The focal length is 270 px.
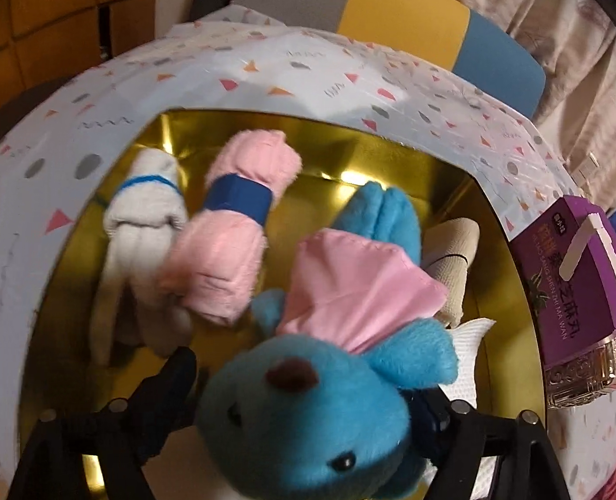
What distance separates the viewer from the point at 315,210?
0.206 meters

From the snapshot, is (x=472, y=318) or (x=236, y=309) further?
(x=472, y=318)

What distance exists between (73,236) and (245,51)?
40.1 centimetres

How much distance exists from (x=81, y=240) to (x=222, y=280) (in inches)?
3.25

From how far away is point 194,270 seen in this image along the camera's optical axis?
0.369 ft

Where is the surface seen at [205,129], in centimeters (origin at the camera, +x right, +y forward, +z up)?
(-7.8, 18.9, 9.7)

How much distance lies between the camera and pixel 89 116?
0.220 m

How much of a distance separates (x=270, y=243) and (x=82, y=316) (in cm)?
12.7

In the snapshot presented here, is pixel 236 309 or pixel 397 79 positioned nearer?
pixel 236 309

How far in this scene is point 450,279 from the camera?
13.7 cm

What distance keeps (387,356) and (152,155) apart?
0.154 metres

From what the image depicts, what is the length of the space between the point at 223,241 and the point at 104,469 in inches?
4.06

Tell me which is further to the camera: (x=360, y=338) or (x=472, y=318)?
(x=472, y=318)

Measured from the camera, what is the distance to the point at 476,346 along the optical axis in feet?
0.479

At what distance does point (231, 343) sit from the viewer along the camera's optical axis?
0.447 ft

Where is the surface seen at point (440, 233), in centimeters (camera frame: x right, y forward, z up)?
(10.0, 18.7, 1.4)

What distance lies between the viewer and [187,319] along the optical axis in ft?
0.425

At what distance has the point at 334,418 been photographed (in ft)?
0.200

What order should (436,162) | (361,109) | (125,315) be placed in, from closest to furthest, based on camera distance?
(125,315), (436,162), (361,109)

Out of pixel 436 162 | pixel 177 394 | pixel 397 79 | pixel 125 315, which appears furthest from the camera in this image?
pixel 397 79

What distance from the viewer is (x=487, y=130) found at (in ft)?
1.578

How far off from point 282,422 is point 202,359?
0.277ft

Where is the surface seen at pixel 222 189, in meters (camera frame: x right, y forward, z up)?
(-0.046, 0.141, 0.034)
